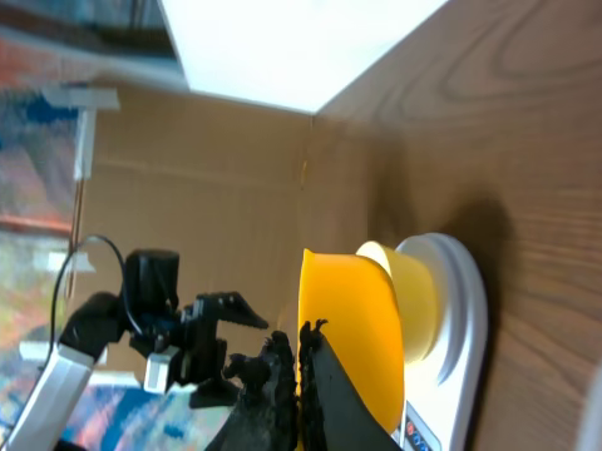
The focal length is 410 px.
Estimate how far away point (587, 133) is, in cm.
25.9
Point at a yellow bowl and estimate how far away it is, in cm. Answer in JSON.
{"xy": [414, 287], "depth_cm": 33.0}
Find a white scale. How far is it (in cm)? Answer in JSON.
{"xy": [442, 376], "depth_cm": 33.0}
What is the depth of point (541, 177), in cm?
29.3
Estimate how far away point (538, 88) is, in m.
0.31
